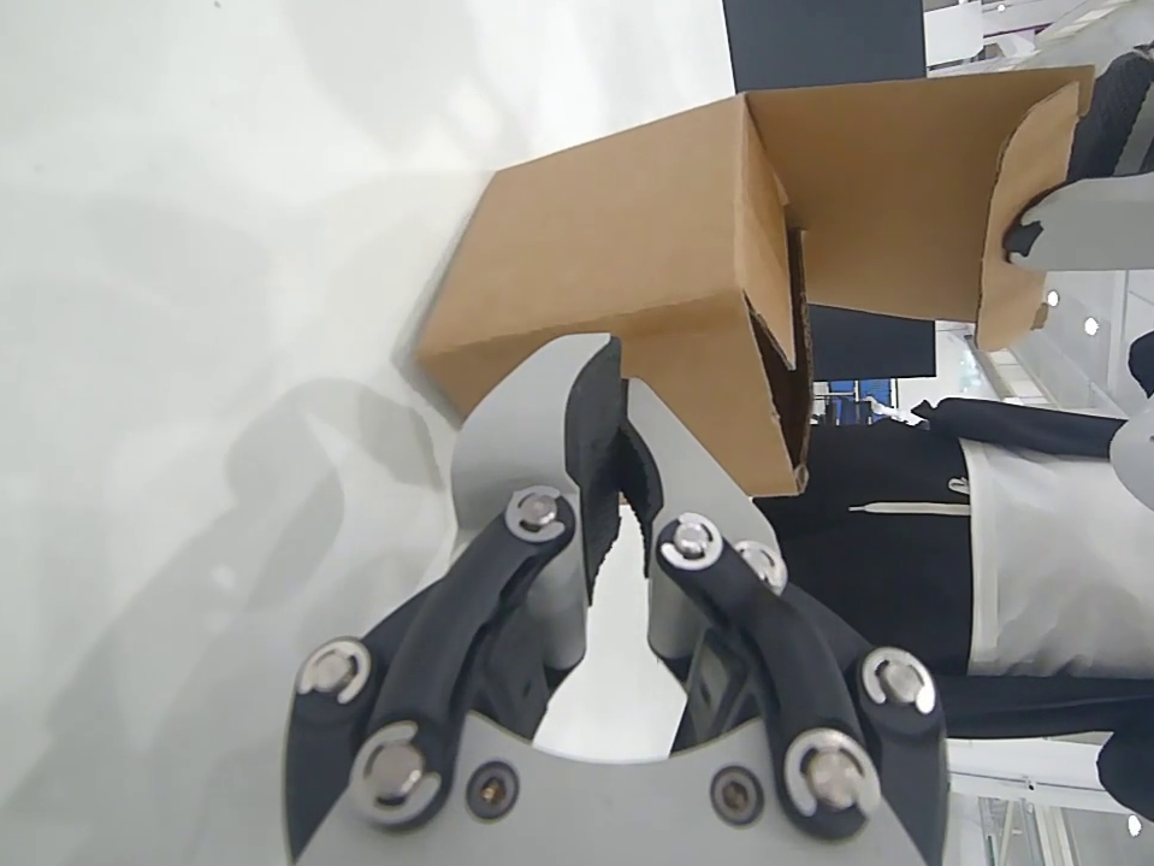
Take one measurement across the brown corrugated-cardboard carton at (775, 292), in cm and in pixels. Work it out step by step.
Physical size: about 17.1 cm
Edges: (427, 320), (1027, 272)
Size in pixels = sqrt((1027 - 427)^2 + (320 - 272)^2) = 602 px
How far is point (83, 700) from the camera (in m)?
0.09
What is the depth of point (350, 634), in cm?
13.3
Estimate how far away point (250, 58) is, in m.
0.12
